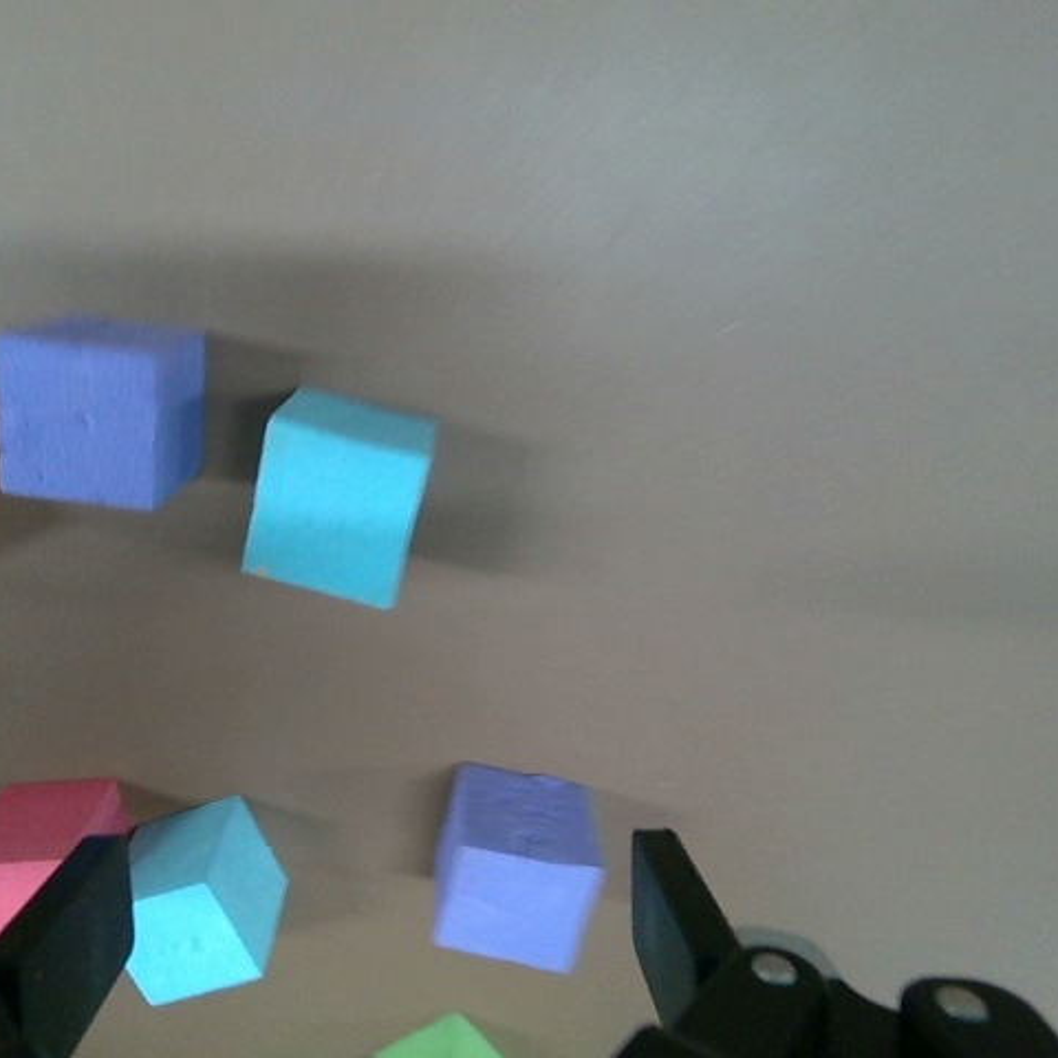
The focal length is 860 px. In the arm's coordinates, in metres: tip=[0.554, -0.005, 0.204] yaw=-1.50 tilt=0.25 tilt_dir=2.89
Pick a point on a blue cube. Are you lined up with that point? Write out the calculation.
Blue cube: at (98, 397)
Going straight down, the gripper lands at: (446, 504)
Offset right in the image ≈ -0.114 m
Offset up in the image ≈ 0.058 m
Image right, in the arm's axes = (cos(yaw), sin(yaw)) = (cos(-1.50), sin(-1.50)) = (0.071, -0.997)
Image up, in the arm's axes = (-sin(yaw), cos(yaw)) = (0.997, 0.071)
Move = offset right × image right + offset up × image up = -0.114 × (0.071, -0.997) + 0.058 × (0.997, 0.071) = (0.050, 0.118) m
Target = tip + move = (0.554, -0.005) + (0.050, 0.118) = (0.604, 0.113) m
Length of the move = √(0.050² + 0.118²) = 0.128 m
Lined up (within 0.02 m)? 0.128 ≥ 0.02, so no
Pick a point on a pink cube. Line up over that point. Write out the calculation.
Pink cube: at (25, 832)
Going straight down, the gripper lands at: (446, 504)
Offset right in the image ≈ -0.193 m
Offset up in the image ≈ -0.147 m
Image right, in the arm's axes = (cos(yaw), sin(yaw)) = (cos(-1.50), sin(-1.50)) = (0.071, -0.997)
Image up, in the arm's axes = (-sin(yaw), cos(yaw)) = (0.997, 0.071)
Move = offset right × image right + offset up × image up = -0.193 × (0.071, -0.997) + (-0.147) × (0.997, 0.071) = (-0.160, 0.182) m
Target = tip + move = (0.554, -0.005) + (-0.160, 0.182) = (0.394, 0.177) m
Length of the move = √((-0.160)² + 0.182²) = 0.242 m
Lined up already (within 0.02 m)? 0.242 ≥ 0.02, so no
